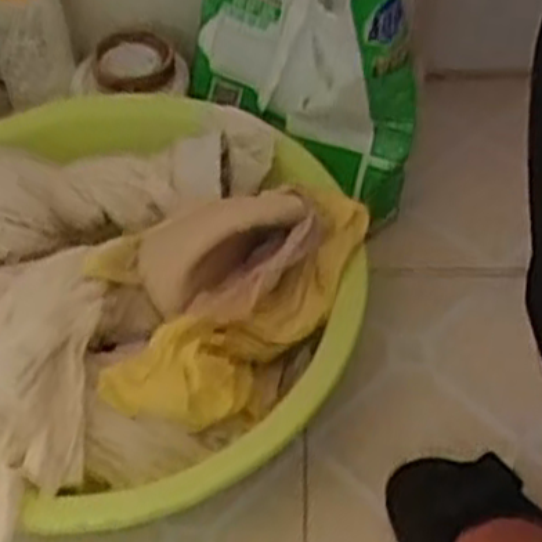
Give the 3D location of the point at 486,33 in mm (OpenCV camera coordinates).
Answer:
(252, -278, 1202)

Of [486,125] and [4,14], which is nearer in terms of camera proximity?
[4,14]

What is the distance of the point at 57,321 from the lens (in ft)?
2.121

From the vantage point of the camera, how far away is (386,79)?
2.435 ft

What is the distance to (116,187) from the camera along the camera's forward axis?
79.7cm

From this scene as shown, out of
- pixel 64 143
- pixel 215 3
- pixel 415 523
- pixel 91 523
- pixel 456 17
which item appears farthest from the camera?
pixel 456 17

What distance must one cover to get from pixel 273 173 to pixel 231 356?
15.7 cm

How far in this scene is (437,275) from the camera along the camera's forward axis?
864 mm

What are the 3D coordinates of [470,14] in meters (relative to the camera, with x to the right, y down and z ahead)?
(0.225, -0.288, 1.150)

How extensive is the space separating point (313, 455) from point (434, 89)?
451 millimetres

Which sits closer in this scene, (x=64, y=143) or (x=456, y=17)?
(x=64, y=143)

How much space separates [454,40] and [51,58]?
0.530 m

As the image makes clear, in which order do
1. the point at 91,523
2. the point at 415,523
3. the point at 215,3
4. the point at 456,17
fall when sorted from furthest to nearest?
the point at 456,17, the point at 215,3, the point at 415,523, the point at 91,523

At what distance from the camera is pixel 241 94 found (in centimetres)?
87.9

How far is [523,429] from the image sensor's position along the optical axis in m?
0.754

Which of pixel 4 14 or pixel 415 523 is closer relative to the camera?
pixel 415 523

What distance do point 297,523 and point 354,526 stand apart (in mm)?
43

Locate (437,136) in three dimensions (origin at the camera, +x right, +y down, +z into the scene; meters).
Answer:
(0.154, -0.124, 0.955)

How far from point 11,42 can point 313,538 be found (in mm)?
480

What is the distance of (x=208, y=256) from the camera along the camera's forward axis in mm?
651

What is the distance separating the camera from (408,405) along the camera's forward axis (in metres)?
0.766

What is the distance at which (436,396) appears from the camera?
30.67 inches

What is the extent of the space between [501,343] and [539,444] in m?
0.102
